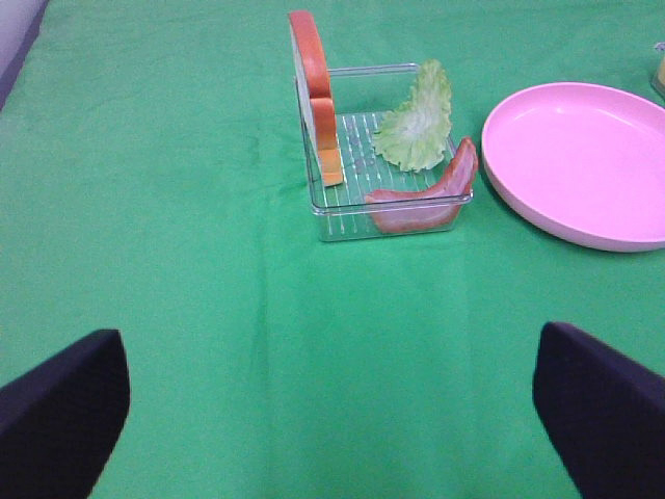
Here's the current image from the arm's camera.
What is the separation between the fingertips and the lettuce near <411, 134>?
Options: 643 mm | 278 mm | 423 mm
Answer:
423 mm
